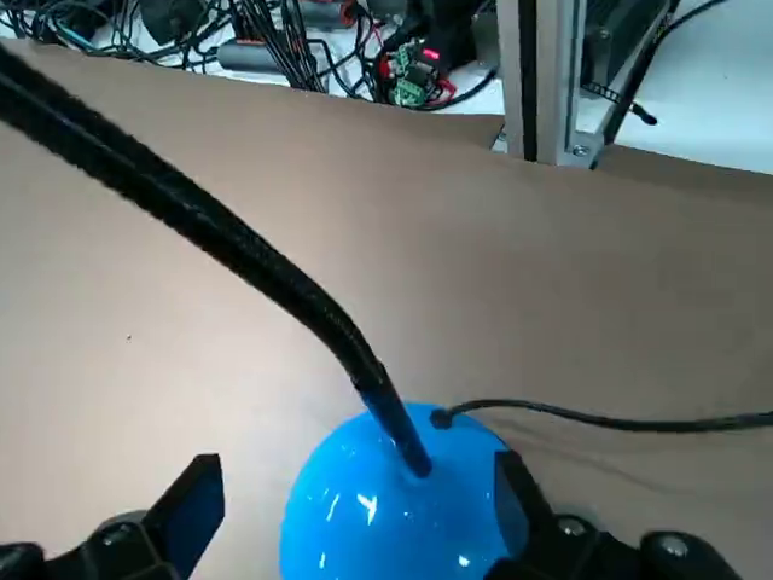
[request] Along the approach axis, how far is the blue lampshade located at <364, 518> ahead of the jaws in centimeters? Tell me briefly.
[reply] 7.2 centimetres ahead.
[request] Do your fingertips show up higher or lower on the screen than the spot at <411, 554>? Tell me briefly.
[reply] The fingertips are higher in the image.
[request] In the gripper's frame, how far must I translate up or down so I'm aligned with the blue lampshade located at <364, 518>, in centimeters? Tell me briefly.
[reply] It's 6.9 centimetres down in the gripper's frame.
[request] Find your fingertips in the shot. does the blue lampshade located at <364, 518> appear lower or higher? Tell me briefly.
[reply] The blue lampshade located at <364, 518> is lower in the shot.
